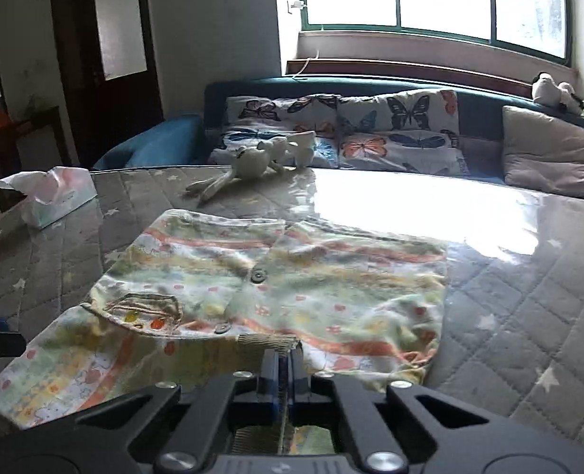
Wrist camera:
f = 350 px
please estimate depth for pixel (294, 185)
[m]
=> 0.511 metres.
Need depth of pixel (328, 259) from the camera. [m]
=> 0.340 metres.
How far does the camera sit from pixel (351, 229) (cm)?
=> 38.3 centimetres.
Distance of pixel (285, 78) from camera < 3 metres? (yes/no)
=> Yes.
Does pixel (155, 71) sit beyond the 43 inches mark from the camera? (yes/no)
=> Yes.
